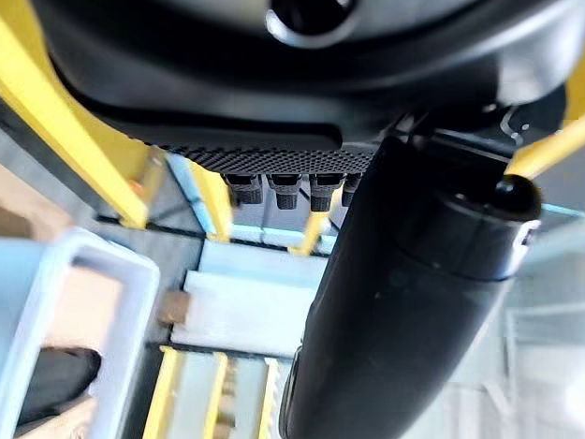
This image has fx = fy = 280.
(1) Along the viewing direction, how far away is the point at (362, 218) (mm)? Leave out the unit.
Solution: 61
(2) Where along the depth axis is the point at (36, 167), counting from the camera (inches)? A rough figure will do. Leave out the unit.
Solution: 36
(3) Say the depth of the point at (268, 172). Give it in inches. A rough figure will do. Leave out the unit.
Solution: 4
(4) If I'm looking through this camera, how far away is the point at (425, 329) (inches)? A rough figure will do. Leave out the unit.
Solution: 2
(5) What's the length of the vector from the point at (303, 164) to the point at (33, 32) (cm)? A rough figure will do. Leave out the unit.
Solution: 84
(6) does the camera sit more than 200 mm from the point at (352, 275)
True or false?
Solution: false
